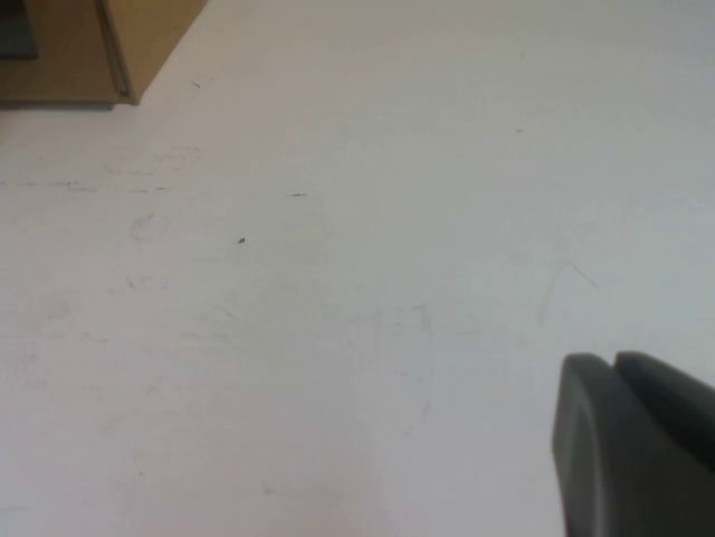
The surface at (483, 266) and the surface at (289, 490): which is further from the camera? Tell me briefly. Answer: That's the surface at (483, 266).
The surface at (609, 377) and the surface at (478, 223): which is further from the camera? Tell me briefly. Answer: That's the surface at (478, 223).
The surface at (280, 56) and the surface at (325, 246): which is further from the camera? Tell me briefly. Answer: That's the surface at (280, 56).
Let me know the depth of the surface at (235, 26). Roughly is fine. Tell me briefly. Answer: Its depth is about 54cm.
How far is the surface at (235, 26) to the surface at (478, 223)? Roughly is fine. Tell me briefly. Answer: 31cm or so.
What's the 3D distance the surface at (483, 266) to the surface at (289, 490)? Roughly is fine. Tell me briefly. Answer: Roughly 14cm in a straight line.
So how far is the surface at (280, 56) from the surface at (609, 377)? Roughly is fine. Tell me briefly. Answer: About 45cm.
